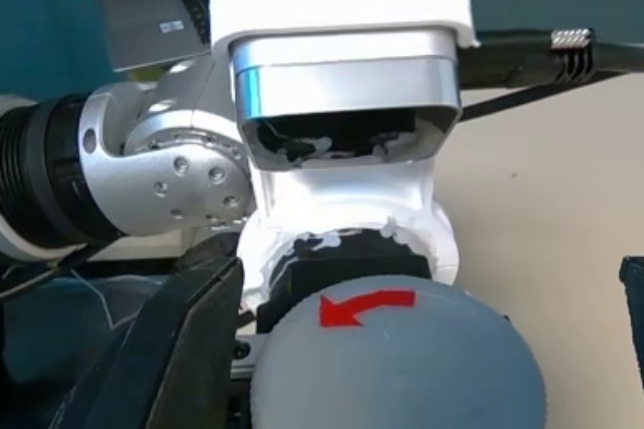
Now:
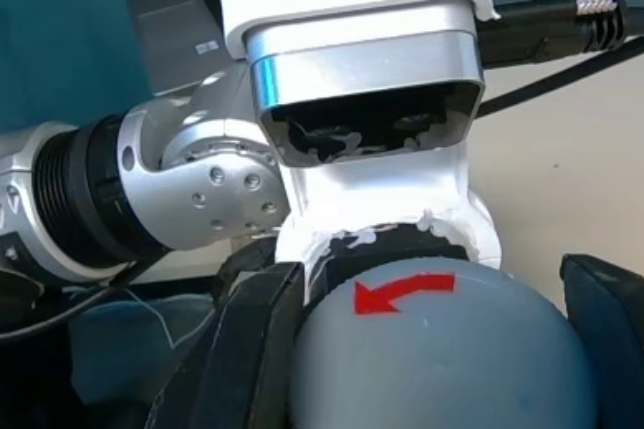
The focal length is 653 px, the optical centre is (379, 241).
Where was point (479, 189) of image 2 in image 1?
[442, 199]
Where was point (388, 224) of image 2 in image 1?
[352, 229]
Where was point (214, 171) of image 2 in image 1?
[178, 161]
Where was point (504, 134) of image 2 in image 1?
[466, 141]
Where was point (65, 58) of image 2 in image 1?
[18, 22]
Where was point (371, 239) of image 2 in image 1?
[335, 243]
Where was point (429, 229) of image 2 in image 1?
[392, 236]
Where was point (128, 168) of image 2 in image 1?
[89, 150]
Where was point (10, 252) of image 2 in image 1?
out of view
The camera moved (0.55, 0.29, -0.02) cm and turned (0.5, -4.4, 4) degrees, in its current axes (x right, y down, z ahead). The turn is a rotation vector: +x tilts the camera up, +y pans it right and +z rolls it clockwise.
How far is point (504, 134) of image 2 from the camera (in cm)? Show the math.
Same point in image 1: (466, 141)
Lens distortion: small
Corrected for the turn = (466, 141) rotated by (-0.5, 4.4, -4) degrees = (510, 138)
Disparity in x = 510 - 504 = 6 px, too small to triangulate
Estimated depth: about 53.1 cm
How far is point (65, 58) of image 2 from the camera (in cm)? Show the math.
Same point in image 1: (18, 22)
Lens distortion: small
Corrected for the turn = (18, 22) rotated by (-0.5, 4.4, -4) degrees = (68, 60)
Disparity in x = 68 - 65 = 3 px, too small to triangulate
Estimated depth: about 140.1 cm
